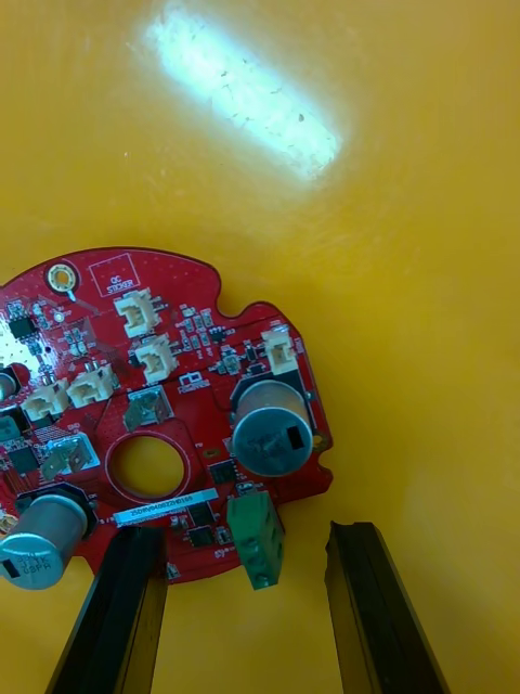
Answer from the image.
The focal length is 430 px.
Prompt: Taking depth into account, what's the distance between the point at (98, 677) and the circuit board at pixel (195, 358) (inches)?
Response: 2.3

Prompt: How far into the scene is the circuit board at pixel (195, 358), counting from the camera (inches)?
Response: 3.7

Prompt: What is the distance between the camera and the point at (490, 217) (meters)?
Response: 0.100

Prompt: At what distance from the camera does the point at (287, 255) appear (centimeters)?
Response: 10.4

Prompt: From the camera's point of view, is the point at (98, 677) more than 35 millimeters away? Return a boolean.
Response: True

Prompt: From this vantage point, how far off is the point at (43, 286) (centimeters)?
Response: 9.1

